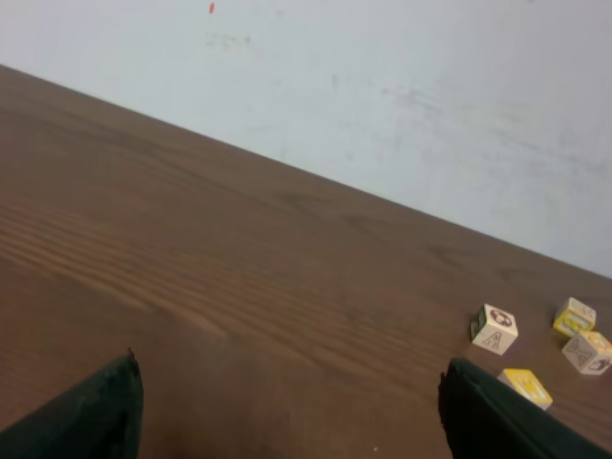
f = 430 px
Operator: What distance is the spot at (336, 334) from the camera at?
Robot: Approximately 35.8cm.
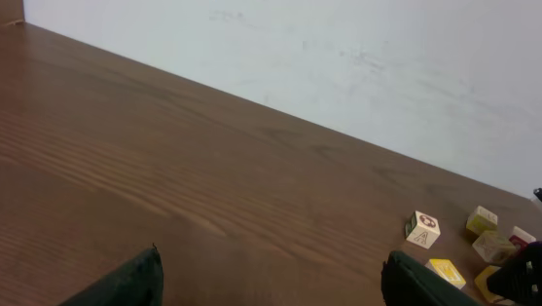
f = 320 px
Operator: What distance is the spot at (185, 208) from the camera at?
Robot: Approximately 33.3cm.
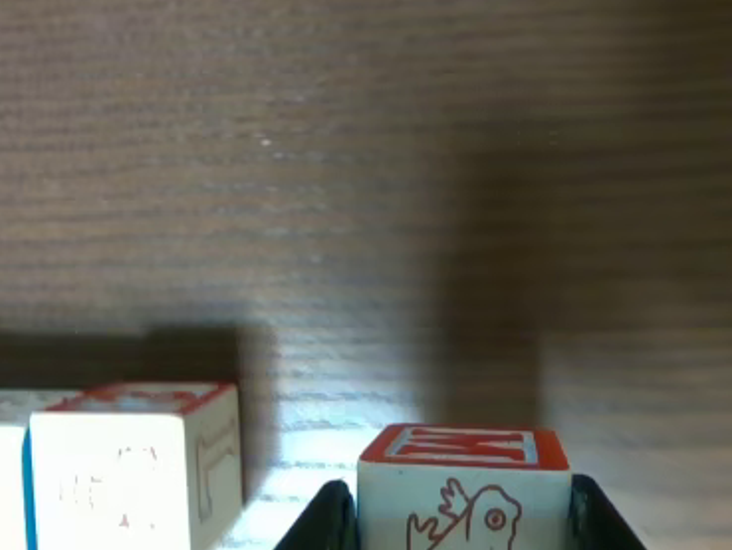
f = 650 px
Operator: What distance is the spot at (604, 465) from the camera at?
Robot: Approximately 13.4cm.
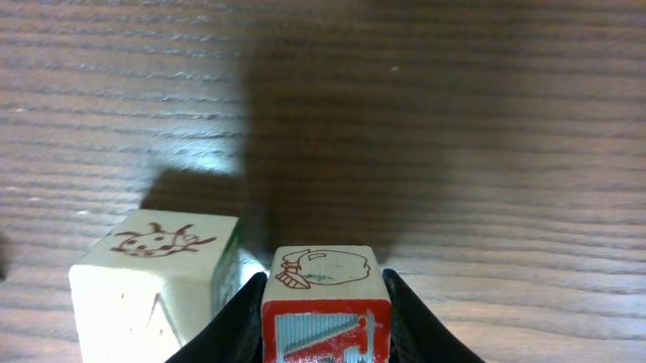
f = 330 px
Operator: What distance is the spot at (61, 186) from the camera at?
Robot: Approximately 9.4cm.
